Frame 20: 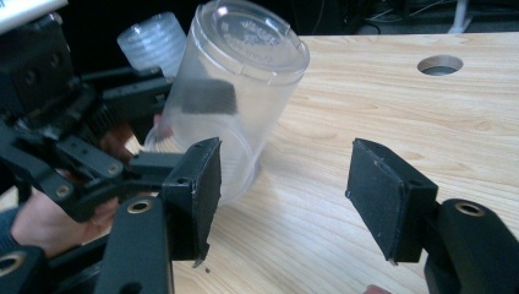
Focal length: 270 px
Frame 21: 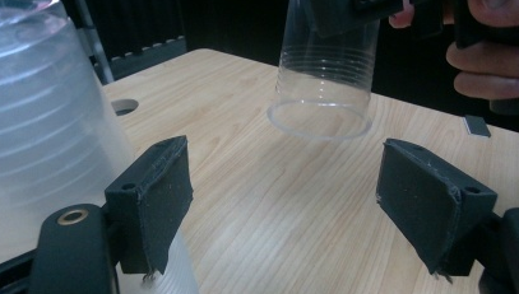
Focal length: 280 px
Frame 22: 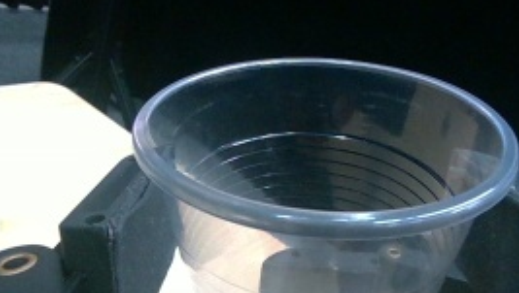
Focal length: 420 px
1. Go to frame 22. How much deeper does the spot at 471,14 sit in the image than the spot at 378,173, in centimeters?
About 77.9 cm further away.
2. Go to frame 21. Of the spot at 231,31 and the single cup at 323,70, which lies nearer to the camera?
The single cup at 323,70, it seems.
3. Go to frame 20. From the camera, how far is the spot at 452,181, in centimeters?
About 23.2 cm.
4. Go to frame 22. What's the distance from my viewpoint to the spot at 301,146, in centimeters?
About 13.7 cm from the camera.
